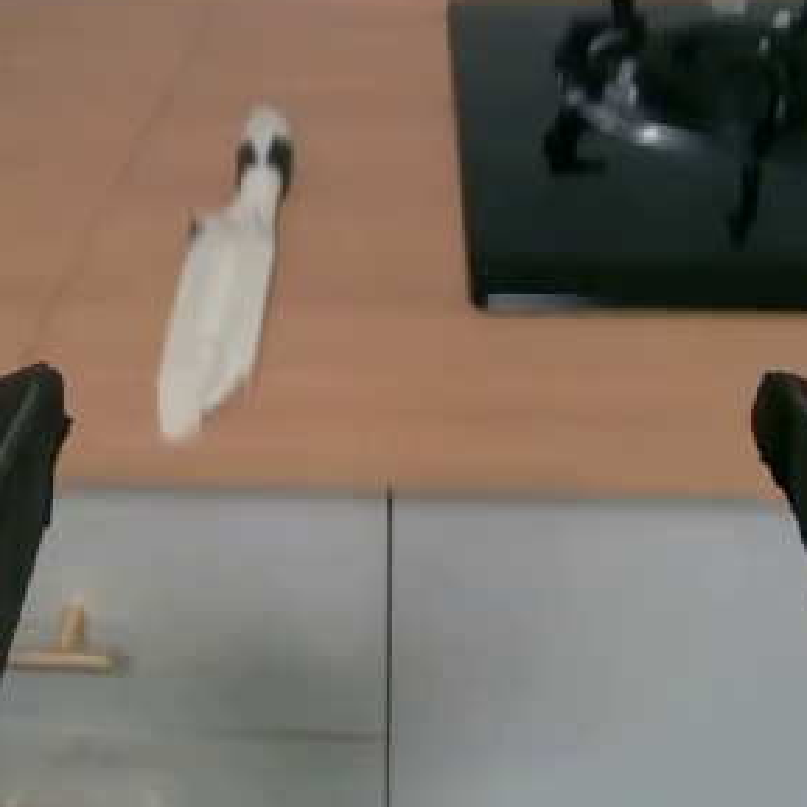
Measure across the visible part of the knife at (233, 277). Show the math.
Actual size ~ 4.7 cm
Edge pixels: (180, 268), (271, 285)
Size in pixels = sqrt((271 - 180)**2 + (285 - 268)**2) = 93 px
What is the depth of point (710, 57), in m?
0.603
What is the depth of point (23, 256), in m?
0.472
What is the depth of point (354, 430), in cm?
37.8
